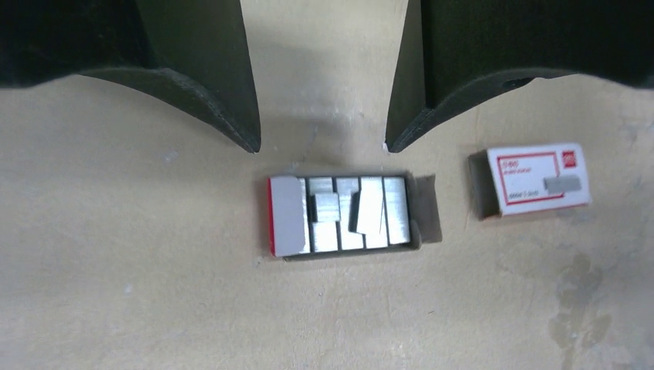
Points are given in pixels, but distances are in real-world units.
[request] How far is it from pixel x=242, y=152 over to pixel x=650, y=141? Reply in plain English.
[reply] approx 28.7 centimeters
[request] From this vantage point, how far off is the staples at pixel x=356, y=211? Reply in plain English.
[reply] It's roughly 16.1 centimeters from the lens.
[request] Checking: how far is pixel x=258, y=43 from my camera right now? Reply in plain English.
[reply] I'd estimate 17.3 centimeters.
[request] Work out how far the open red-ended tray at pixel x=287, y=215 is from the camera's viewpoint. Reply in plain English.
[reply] The depth is 14.7 centimeters.
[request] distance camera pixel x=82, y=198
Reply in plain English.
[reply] Close to 14.0 centimeters.
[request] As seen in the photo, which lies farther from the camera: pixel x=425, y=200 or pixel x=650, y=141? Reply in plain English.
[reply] That would be pixel x=650, y=141.
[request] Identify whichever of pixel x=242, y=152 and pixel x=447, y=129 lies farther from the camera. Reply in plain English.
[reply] Pixel x=447, y=129 sits farther back.
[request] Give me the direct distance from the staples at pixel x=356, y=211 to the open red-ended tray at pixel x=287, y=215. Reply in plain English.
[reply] Close to 3.5 centimeters.
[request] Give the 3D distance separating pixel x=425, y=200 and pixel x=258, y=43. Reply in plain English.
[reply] 11.6 centimeters
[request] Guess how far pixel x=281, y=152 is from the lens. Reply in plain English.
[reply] I'd estimate 16.6 centimeters.
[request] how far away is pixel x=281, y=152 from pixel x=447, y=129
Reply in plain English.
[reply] Approximately 9.9 centimeters.
